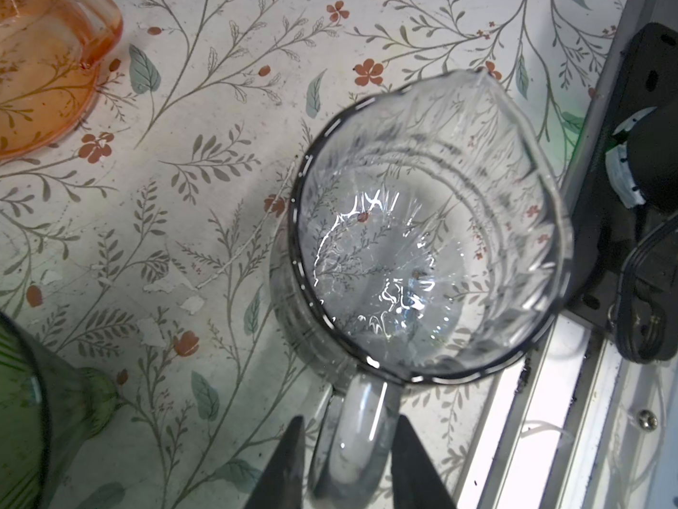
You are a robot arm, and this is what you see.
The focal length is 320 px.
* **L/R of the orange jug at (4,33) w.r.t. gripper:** left
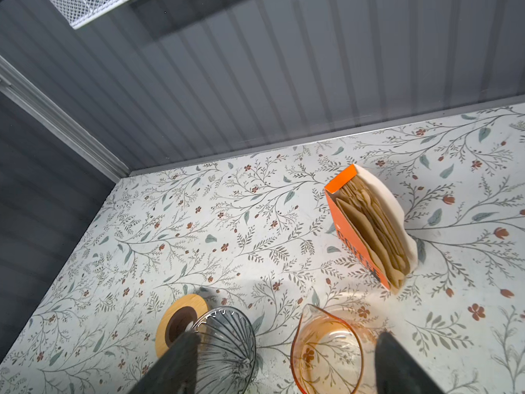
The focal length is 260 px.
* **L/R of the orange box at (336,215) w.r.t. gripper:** right
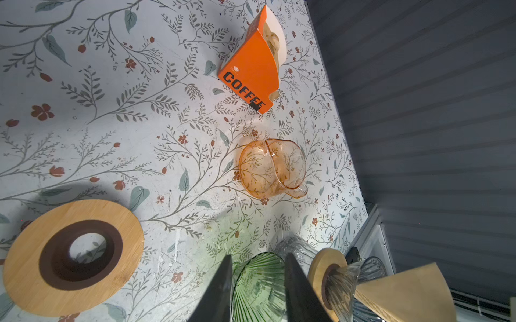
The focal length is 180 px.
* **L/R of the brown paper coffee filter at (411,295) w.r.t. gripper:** right
